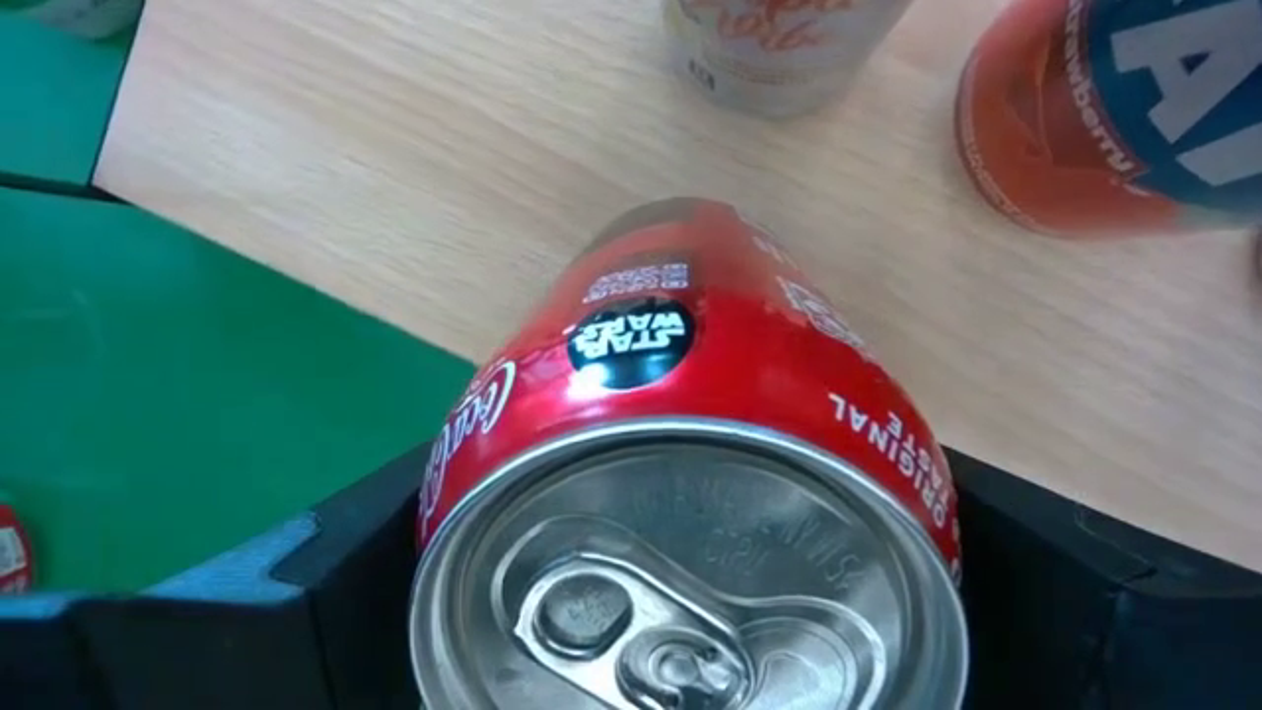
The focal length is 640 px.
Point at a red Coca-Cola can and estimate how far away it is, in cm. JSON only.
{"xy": [689, 375], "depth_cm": 6.5}
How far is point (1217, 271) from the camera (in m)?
0.167
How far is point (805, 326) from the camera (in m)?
0.074
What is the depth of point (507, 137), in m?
0.184
